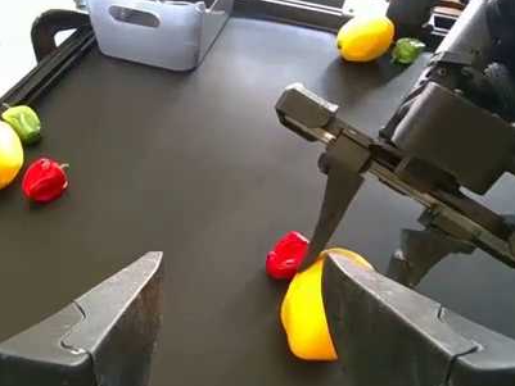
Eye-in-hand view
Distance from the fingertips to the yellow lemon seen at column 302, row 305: 160 millimeters.
